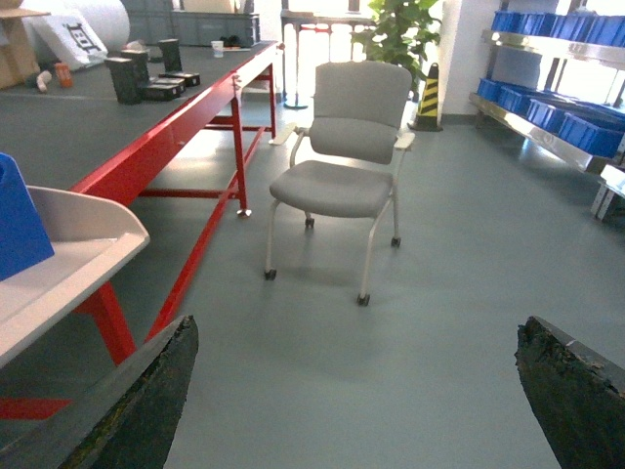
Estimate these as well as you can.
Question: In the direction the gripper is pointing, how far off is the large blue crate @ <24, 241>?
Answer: approximately 172 mm

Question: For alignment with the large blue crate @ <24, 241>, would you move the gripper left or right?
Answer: left

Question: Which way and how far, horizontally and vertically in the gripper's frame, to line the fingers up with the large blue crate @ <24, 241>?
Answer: left by 233 mm, down by 74 mm

